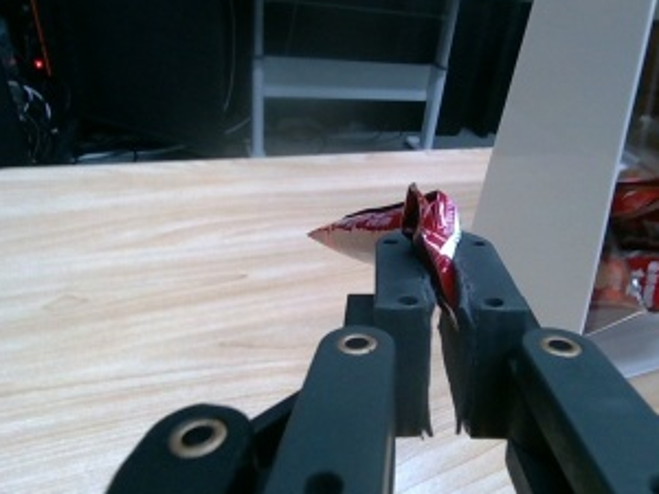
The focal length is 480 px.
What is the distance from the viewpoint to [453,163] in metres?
0.504

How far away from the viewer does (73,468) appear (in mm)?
213

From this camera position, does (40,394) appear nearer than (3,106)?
Yes

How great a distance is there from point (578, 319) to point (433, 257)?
0.187 metres

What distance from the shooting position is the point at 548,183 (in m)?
0.252

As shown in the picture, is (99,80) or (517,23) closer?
(99,80)

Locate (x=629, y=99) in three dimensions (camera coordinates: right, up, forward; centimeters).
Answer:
(13.3, 6.6, 19.7)

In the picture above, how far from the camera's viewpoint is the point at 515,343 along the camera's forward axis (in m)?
0.076

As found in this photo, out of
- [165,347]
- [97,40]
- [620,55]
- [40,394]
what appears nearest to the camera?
[620,55]

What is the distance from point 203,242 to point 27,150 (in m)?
1.250

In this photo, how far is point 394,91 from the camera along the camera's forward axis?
6.214 feet

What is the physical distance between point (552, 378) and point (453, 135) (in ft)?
7.544

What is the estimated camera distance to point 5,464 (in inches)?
8.41

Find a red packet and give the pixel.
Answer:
(414, 222)

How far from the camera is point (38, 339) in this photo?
0.883 feet

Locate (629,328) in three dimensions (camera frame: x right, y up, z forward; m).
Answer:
(0.204, -0.055, 0.302)

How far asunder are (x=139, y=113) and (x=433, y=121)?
116.0 cm

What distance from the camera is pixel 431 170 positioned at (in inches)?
19.11
